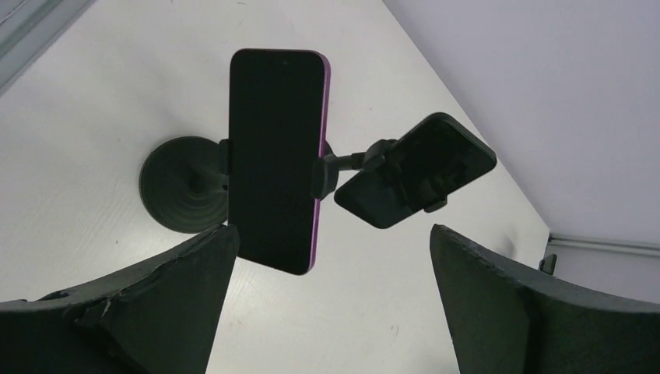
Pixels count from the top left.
Looking at this photo, what's the depth of the purple-edged phone seen at (276, 160)? -> 22.7 cm.
Looking at this photo, what's the depth of the spot at (539, 312)? -> 6.8 cm.
Looking at this photo, what's the depth of the spot at (267, 358)? -> 45.4 cm.
Looking at this photo, what's the depth of the spot at (632, 97)? -> 57.0 cm.
Looking at this photo, what's the depth of the spot at (268, 222)? -> 23.8 cm.
